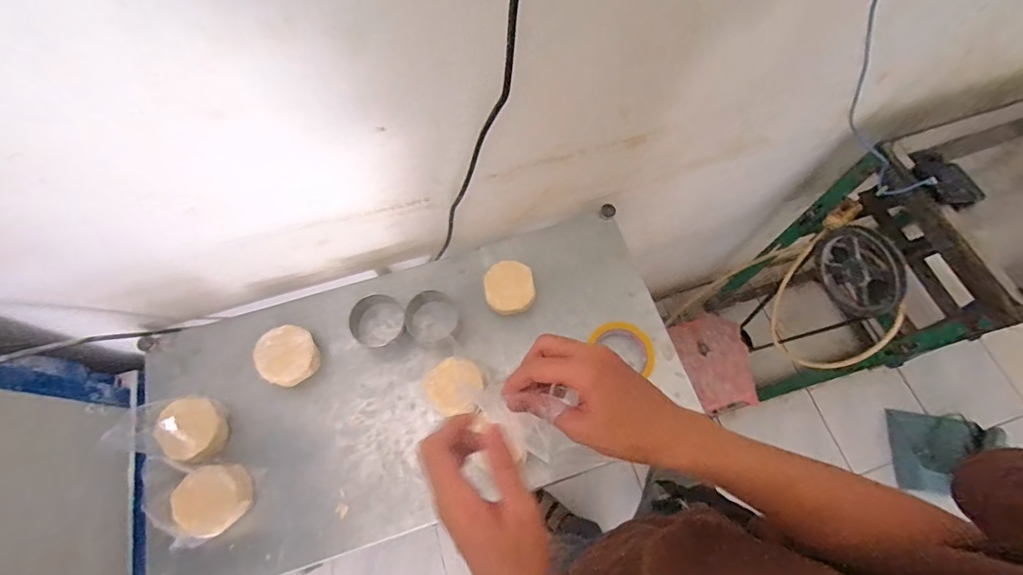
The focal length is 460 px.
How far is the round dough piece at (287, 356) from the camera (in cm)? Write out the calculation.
Endpoints: (252, 356), (321, 356)
Actual size ≈ 10.3 cm
Size in the image = 321 - 252 = 69 px
Distance from the camera = focal length × actual size / size in the image = 460 × 10.3 / 69 = 68.7 cm
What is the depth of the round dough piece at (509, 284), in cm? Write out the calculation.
Endpoints: (509, 260), (509, 315)
Actual size ≈ 8.7 cm
Size in the image = 315 - 260 = 55 px
Distance from the camera = focal length × actual size / size in the image = 460 × 8.7 / 55 = 72.8 cm
